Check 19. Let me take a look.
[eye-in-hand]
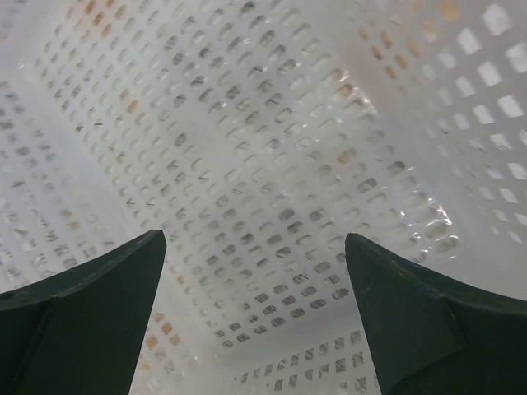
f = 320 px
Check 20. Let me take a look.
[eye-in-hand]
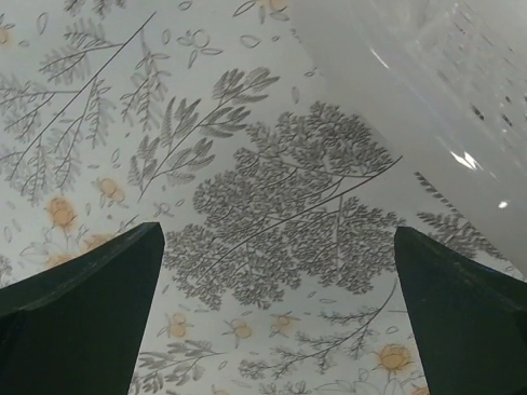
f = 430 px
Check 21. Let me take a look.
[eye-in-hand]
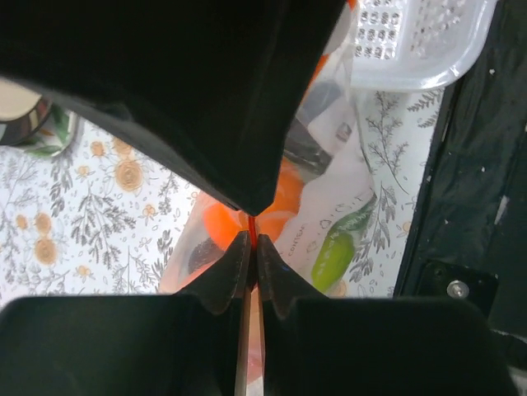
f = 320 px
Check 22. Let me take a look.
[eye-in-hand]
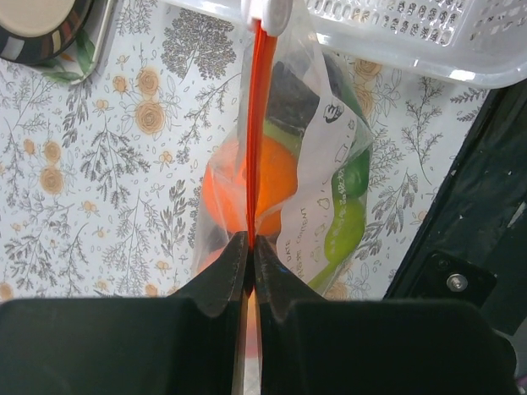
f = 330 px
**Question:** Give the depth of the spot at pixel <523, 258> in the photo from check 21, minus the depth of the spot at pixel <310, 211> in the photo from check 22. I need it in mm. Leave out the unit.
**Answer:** 130

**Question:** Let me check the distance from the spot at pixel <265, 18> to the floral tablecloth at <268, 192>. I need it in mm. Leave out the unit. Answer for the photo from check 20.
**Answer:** 85

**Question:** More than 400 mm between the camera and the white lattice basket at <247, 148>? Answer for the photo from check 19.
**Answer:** nope

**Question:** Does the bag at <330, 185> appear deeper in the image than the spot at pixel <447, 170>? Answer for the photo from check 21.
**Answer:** nope

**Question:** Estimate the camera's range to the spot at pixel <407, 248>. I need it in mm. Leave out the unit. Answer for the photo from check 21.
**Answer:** 336

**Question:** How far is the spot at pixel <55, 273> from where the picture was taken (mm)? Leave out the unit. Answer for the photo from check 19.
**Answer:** 295

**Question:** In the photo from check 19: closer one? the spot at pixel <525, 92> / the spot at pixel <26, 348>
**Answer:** spot at pixel <26, 348>

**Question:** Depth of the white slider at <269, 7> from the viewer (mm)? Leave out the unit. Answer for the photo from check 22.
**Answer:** 91

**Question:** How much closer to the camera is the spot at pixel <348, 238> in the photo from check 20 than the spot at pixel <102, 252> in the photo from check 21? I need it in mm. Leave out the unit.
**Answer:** 213

